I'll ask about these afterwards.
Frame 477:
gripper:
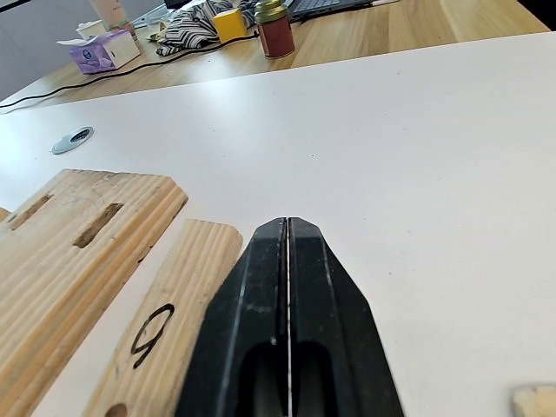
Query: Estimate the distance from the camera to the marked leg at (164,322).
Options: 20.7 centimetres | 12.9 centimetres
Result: 12.9 centimetres
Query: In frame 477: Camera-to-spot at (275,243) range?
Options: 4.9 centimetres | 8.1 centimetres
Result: 8.1 centimetres
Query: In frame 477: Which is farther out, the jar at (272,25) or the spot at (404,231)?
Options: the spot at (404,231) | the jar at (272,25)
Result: the jar at (272,25)
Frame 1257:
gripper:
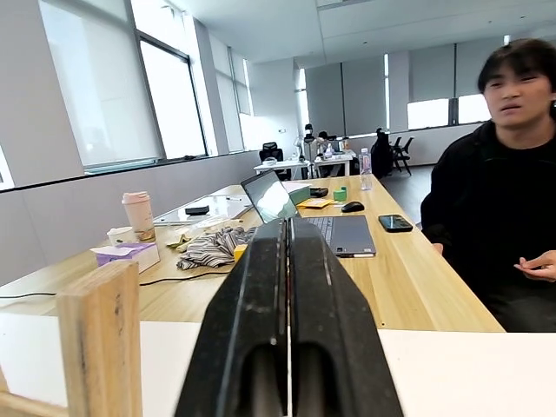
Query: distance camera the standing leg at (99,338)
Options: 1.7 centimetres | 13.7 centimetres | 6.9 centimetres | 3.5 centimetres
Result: 13.7 centimetres
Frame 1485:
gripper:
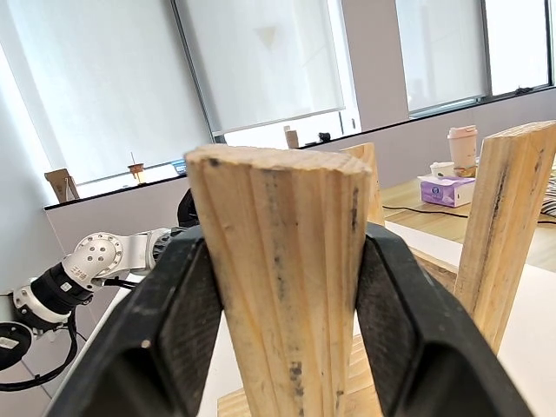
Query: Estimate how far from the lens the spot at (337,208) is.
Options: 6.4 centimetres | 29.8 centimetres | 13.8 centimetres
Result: 6.4 centimetres
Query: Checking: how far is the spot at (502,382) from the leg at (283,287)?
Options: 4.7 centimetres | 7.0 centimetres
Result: 4.7 centimetres
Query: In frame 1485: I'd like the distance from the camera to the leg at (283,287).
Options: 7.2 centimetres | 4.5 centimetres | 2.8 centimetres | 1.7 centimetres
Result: 7.2 centimetres
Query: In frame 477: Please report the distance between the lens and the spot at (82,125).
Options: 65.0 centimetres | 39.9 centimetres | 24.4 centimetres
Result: 39.9 centimetres
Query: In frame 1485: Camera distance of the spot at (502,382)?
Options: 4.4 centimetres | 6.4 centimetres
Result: 4.4 centimetres
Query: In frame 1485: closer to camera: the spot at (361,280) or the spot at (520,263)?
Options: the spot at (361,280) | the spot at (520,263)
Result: the spot at (361,280)
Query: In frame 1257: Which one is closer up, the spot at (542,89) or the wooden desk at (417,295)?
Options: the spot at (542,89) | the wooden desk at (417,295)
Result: the wooden desk at (417,295)
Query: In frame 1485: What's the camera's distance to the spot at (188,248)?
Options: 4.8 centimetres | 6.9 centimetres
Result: 6.9 centimetres
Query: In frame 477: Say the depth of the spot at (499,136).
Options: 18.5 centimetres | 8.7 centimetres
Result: 18.5 centimetres
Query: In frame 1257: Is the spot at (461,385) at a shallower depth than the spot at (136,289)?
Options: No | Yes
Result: No
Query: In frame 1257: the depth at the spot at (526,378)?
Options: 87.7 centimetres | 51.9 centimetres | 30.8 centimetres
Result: 30.8 centimetres
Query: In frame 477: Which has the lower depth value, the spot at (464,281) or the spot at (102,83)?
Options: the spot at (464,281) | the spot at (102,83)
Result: the spot at (464,281)
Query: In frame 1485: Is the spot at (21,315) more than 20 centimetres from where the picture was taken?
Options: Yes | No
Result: Yes
